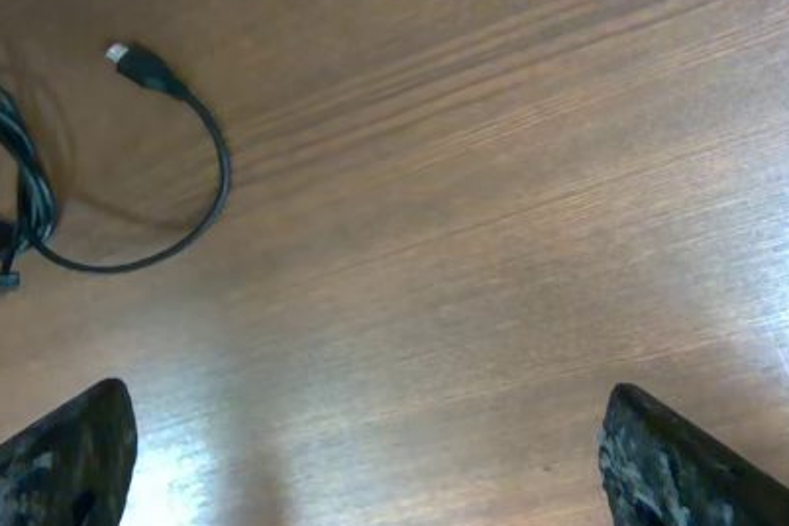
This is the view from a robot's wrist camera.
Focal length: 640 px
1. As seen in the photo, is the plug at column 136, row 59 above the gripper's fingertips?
yes
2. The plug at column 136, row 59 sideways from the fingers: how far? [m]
left 0.141 m
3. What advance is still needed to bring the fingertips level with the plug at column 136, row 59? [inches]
12.3 in
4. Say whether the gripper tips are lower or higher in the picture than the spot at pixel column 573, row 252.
lower
